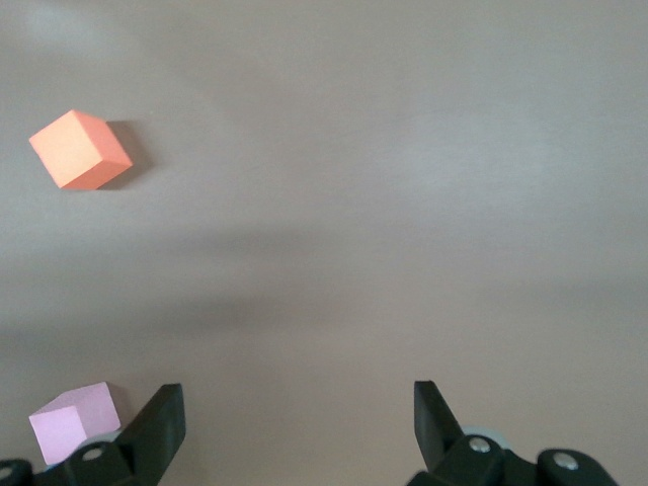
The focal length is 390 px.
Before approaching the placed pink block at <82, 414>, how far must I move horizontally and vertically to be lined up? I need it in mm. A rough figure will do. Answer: 269 mm to the left; 169 mm down
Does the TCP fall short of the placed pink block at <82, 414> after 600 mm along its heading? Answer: nope
